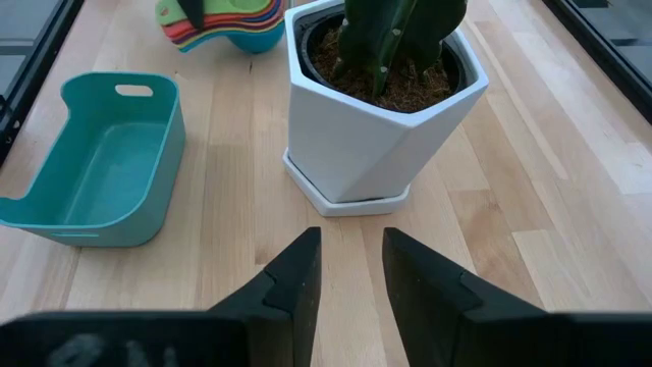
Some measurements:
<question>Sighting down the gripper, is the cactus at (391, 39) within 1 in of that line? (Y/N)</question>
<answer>N</answer>
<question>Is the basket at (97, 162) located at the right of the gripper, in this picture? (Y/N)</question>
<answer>N</answer>
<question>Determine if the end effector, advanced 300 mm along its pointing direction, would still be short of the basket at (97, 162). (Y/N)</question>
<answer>N</answer>
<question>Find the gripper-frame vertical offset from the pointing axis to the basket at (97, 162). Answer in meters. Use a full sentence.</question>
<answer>The up/down offset of the basket at (97, 162) from the tool axis, in gripper coordinates, is 0.037 m down.</answer>
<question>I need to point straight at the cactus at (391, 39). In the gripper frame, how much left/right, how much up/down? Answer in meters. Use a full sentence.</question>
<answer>To line the gripper up with the cactus at (391, 39) in its own frame, it should move 0.026 m right and 0.066 m up.</answer>
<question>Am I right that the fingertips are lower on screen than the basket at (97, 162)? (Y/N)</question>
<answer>Y.</answer>
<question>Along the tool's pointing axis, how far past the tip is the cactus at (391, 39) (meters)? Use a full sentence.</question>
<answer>The remaining forward travel before the fingers are even with the cactus at (391, 39) is 0.102 m.</answer>
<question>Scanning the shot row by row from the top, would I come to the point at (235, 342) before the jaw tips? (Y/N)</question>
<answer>N.</answer>
